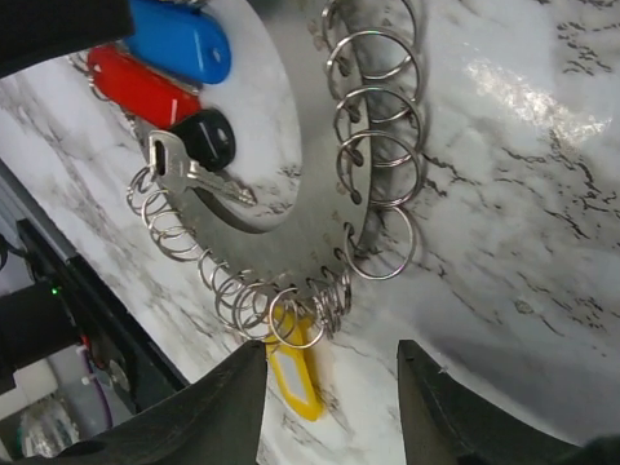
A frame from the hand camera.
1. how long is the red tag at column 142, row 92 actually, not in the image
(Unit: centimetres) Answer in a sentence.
The real-world length of the red tag at column 142, row 92 comes to approximately 4.4 centimetres.
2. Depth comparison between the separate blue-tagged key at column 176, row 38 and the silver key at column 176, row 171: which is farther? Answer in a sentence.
Of the separate blue-tagged key at column 176, row 38 and the silver key at column 176, row 171, the camera is farther from the silver key.
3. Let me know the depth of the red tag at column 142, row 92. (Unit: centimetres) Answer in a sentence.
From where the picture was taken, the red tag at column 142, row 92 is about 18.8 centimetres away.
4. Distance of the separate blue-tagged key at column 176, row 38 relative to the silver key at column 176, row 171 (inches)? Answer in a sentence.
In the real scene, the silver key at column 176, row 171 and the separate blue-tagged key at column 176, row 38 are separated by 2.0 inches, point to point.
